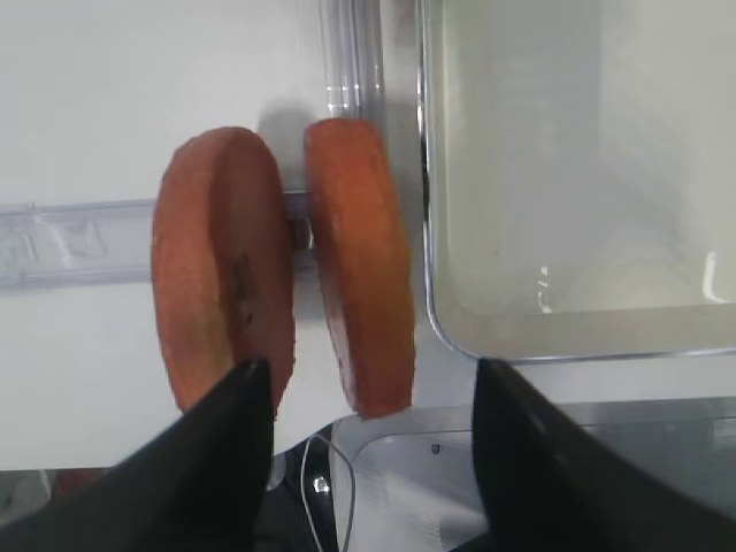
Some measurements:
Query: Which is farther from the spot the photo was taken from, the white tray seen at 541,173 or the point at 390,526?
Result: The point at 390,526 is the more distant one.
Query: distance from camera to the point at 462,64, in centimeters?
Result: Approximately 21.3 cm.
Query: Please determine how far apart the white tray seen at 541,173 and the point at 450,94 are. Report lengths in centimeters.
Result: I get 4.8 cm.
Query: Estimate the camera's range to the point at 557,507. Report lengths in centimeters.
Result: It's about 7.3 cm away.
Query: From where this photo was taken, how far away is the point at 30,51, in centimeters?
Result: It's roughly 21.7 cm from the lens.
